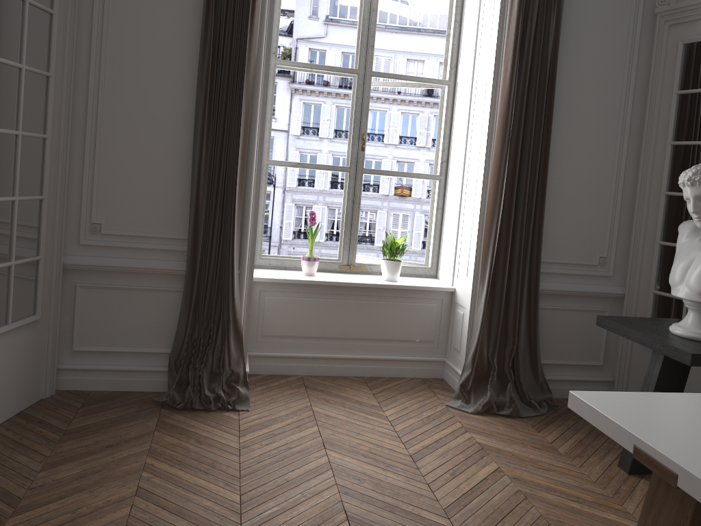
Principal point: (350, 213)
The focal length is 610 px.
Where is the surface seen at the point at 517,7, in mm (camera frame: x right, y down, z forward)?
(1092, -1348, 3948)

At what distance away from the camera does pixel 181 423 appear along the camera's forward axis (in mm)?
3328

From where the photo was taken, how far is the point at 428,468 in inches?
120

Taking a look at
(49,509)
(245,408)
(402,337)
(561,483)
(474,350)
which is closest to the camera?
(49,509)

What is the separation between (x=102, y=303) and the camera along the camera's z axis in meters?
3.68

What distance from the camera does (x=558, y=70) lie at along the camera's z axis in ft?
13.6

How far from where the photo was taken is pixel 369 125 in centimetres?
750

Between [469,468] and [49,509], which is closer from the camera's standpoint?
[49,509]

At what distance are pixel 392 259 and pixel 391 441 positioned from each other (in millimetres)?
1481

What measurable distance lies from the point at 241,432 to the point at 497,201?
2124mm

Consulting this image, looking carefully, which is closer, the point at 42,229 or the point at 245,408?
the point at 42,229

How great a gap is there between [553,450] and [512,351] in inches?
28.8

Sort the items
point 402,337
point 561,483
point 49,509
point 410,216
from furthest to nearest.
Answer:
1. point 410,216
2. point 402,337
3. point 561,483
4. point 49,509

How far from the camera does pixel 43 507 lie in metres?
2.43

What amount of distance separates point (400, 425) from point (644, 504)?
6.13ft

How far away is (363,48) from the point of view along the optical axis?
14.9 ft

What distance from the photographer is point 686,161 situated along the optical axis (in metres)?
3.92

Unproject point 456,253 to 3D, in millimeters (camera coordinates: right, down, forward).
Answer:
(783, 293, 4449)

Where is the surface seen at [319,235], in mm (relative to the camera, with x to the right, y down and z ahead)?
(-387, 266, 7508)

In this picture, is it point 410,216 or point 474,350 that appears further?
point 410,216

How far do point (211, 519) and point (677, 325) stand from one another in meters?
2.50

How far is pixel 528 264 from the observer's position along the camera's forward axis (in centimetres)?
409

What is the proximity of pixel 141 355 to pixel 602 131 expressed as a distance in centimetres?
342
